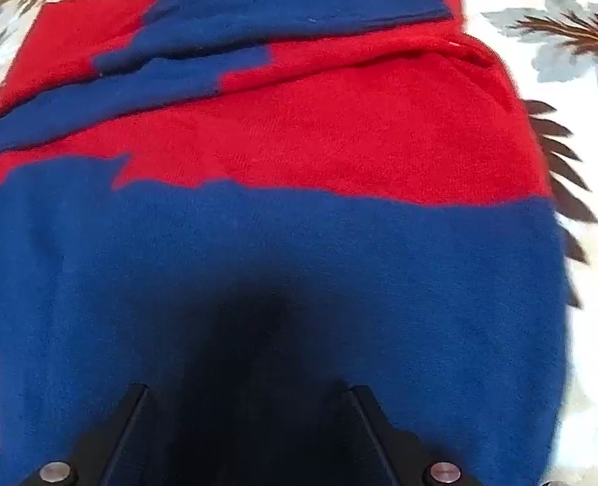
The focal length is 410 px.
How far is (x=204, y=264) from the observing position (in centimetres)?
15.6

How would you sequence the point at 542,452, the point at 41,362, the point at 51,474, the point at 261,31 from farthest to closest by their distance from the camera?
the point at 261,31 > the point at 41,362 > the point at 542,452 > the point at 51,474

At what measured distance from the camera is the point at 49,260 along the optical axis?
0.175 m

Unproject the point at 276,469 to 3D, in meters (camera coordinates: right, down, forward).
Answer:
(-0.006, 0.076, 0.123)

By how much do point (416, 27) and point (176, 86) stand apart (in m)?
0.145

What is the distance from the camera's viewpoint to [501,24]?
23.2cm

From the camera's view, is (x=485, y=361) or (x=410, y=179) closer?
(x=485, y=361)

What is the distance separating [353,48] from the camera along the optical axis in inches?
8.41

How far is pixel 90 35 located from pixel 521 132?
314 millimetres

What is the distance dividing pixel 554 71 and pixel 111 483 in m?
0.286

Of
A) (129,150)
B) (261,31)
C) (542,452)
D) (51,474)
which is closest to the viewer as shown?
(51,474)

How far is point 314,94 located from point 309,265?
0.329 feet

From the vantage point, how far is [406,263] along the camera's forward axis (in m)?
0.146

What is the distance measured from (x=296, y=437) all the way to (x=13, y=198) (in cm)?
20.8

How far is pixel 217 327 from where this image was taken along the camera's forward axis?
144mm

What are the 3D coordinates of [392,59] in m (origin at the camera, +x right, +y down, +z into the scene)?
(0.054, -0.102, 0.210)

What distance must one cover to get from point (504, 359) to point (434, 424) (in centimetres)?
3.2

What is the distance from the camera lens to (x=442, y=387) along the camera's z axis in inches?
4.89

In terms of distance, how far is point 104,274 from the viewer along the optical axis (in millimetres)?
161

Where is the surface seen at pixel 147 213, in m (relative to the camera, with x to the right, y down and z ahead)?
(-0.066, -0.014, 0.171)

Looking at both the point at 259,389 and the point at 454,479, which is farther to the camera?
the point at 259,389

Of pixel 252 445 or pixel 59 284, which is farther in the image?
pixel 59 284

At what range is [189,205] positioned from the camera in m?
0.169
